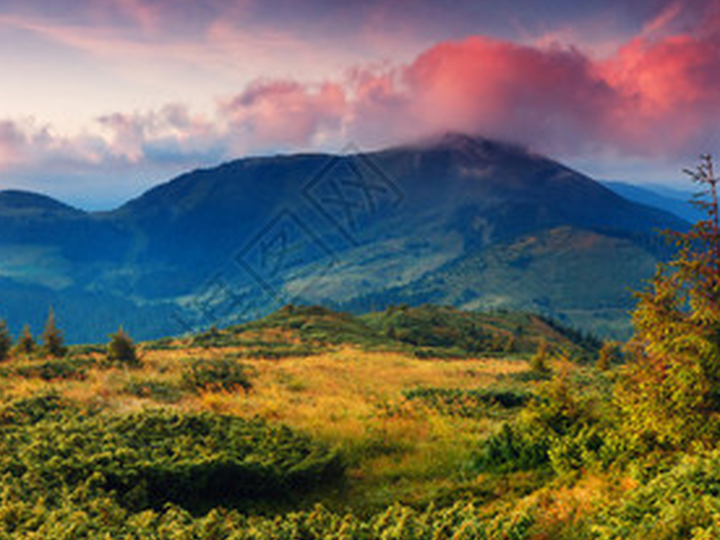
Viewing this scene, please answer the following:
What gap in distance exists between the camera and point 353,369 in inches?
1651

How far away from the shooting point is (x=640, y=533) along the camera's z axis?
8.75 m

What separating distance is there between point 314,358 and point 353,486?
116ft

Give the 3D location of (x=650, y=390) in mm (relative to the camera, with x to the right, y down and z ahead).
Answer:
(4217, 1824, 11947)

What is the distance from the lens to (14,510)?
10.6 m

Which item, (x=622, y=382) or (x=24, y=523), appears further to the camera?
(x=622, y=382)

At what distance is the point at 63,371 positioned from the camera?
29.9 meters

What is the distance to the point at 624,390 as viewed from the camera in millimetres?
13162

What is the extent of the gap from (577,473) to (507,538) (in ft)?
13.6

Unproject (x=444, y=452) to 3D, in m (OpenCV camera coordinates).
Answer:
(1.75, 4.09, 17.02)

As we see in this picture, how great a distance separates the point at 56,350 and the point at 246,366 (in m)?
12.9

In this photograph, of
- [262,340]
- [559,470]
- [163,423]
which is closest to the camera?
[559,470]

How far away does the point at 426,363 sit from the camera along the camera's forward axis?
4996 centimetres

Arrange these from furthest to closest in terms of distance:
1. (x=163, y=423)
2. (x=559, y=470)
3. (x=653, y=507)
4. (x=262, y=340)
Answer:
(x=262, y=340) > (x=163, y=423) > (x=559, y=470) > (x=653, y=507)

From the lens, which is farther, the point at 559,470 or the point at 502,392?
the point at 502,392

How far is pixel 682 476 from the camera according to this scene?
31.6 feet

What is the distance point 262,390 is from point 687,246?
57.6 feet

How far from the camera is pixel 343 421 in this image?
20.4 meters

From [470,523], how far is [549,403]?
5.98 m

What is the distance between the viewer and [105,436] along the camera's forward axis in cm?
1510

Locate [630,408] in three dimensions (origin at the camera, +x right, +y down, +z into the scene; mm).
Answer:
(4084, 2189, 12420)

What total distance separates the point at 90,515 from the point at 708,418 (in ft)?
30.3
